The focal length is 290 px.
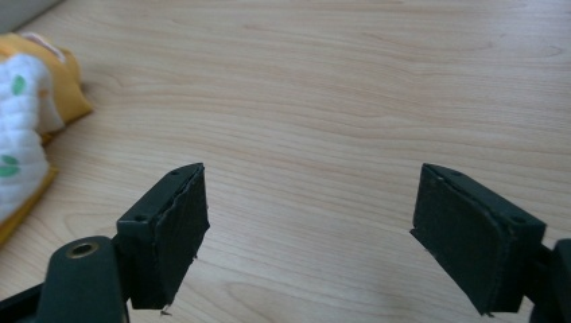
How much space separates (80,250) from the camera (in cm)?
6.2

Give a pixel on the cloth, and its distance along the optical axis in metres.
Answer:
[27,128], 0.178 metres

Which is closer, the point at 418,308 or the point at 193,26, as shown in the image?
the point at 418,308

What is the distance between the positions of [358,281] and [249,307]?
2.01 inches

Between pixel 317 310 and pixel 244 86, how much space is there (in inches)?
6.60

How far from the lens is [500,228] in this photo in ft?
0.208

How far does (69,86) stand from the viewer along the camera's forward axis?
0.728 ft

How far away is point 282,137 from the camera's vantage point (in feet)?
0.633

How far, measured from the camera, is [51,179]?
0.660 ft

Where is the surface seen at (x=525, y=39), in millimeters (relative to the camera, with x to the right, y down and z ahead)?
(178, -90, 215)

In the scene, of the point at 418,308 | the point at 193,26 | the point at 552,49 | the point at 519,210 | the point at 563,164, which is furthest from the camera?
the point at 193,26

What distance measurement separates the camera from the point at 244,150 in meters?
0.191

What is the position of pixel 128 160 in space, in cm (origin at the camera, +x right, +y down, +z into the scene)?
(-10.8, 0.0, 20.2)

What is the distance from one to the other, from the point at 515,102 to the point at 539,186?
0.062 metres

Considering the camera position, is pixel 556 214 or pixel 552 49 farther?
pixel 552 49

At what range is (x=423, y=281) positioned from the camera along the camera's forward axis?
0.425 ft

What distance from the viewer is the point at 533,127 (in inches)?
6.65

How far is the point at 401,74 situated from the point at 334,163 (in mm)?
93
